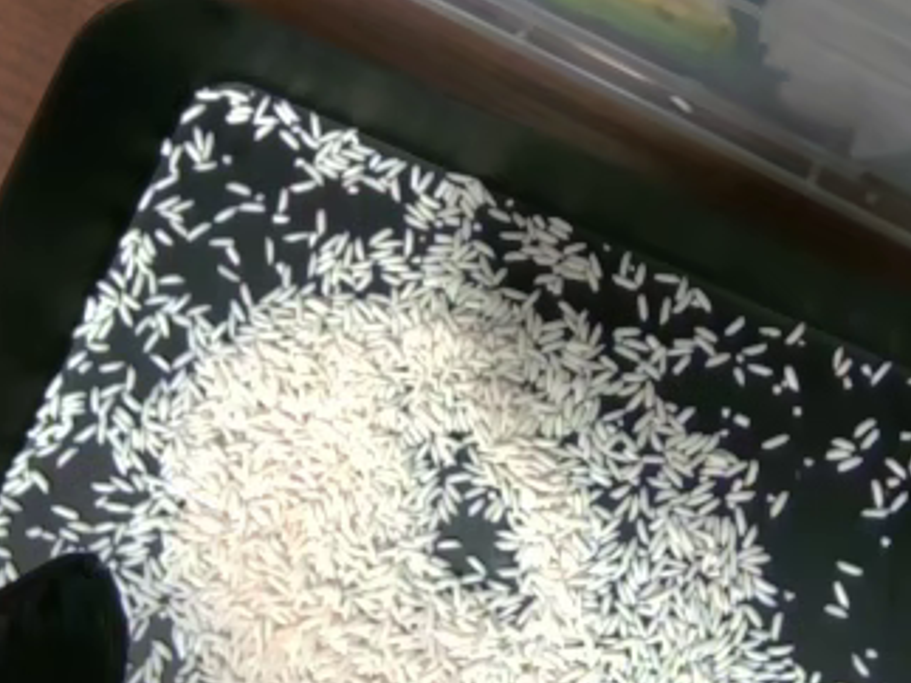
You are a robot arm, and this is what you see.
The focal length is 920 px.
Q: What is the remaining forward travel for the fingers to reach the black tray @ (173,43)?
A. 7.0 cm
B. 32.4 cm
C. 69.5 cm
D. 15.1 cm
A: D.
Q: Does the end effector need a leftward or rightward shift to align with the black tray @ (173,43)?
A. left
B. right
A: A.
